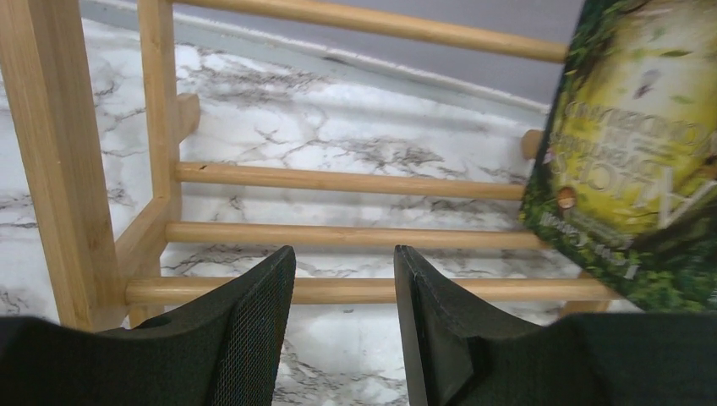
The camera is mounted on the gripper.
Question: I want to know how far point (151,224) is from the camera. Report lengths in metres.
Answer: 0.231

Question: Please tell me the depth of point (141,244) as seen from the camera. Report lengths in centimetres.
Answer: 21.7

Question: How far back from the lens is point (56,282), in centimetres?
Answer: 14.3

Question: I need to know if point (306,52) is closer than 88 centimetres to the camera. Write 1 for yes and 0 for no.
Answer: 1

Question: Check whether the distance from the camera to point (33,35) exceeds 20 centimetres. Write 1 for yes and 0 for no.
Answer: 0

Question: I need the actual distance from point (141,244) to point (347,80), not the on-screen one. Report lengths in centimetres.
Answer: 25.7

